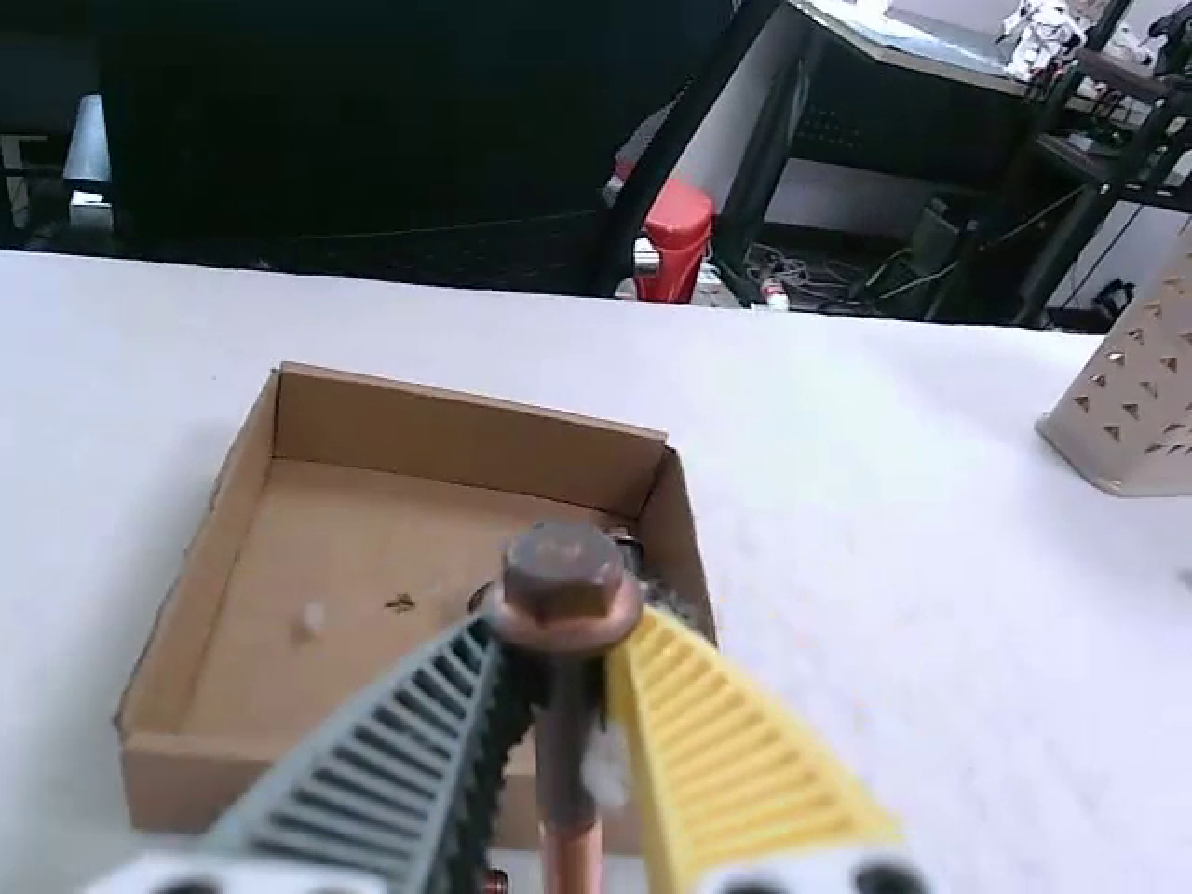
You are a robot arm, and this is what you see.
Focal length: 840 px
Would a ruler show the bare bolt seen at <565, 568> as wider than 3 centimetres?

no

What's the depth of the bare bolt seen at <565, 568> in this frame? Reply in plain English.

The depth is 11.2 centimetres.

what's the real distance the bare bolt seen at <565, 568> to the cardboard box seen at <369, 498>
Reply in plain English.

It's about 25.2 centimetres.

